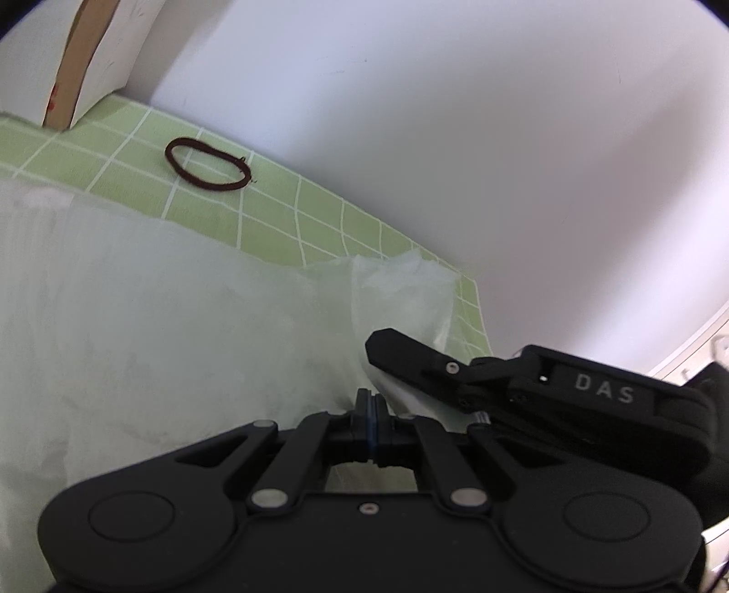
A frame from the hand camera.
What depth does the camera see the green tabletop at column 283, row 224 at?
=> 21.7 centimeters.
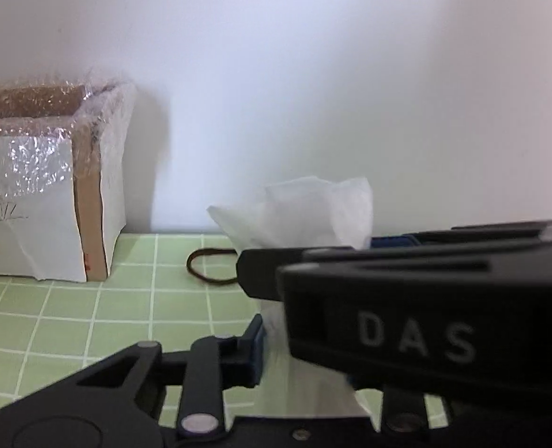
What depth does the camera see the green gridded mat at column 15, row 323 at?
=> 27.4 centimeters.
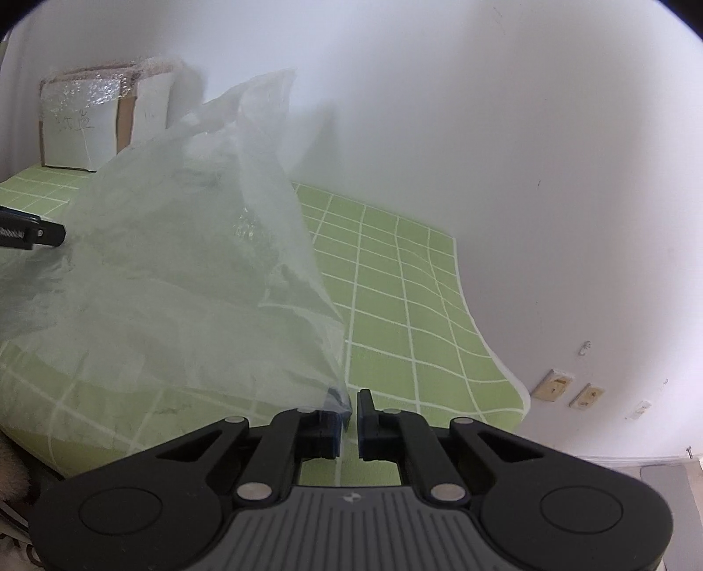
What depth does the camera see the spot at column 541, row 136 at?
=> 41.0 centimeters.
